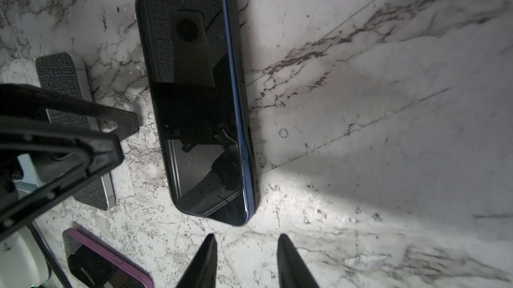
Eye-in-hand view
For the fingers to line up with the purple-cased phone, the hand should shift 0.200 meters to the left.
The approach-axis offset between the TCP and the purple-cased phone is 0.099 meters.
